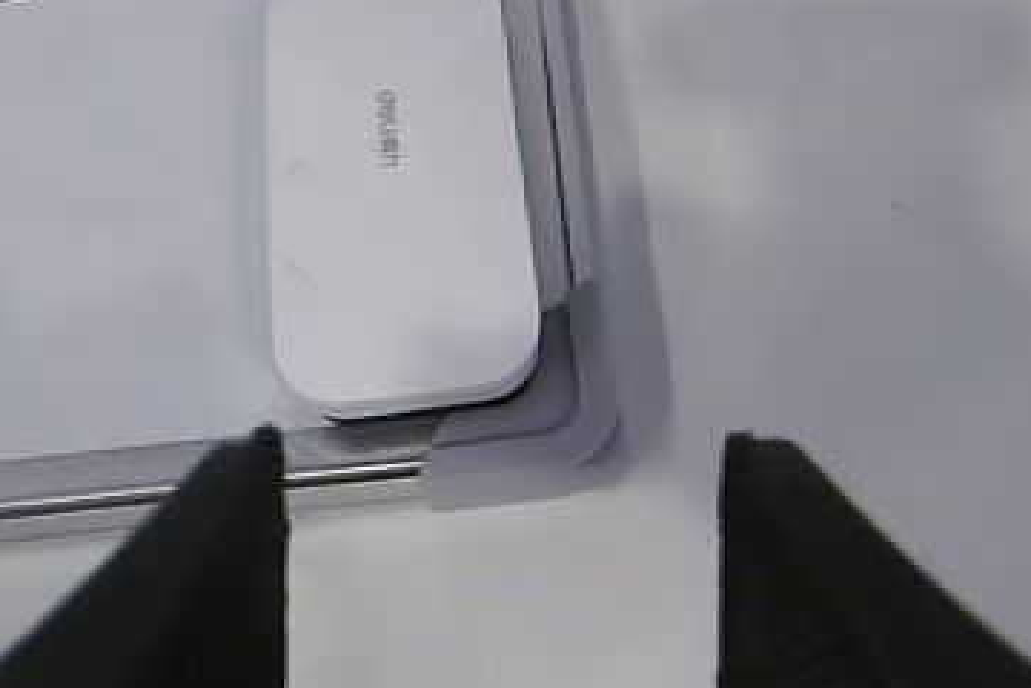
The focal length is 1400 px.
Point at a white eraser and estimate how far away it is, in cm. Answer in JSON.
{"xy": [402, 245], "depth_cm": 32.9}
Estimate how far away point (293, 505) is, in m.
0.337
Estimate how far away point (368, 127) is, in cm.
34.6
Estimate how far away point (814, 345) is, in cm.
35.2
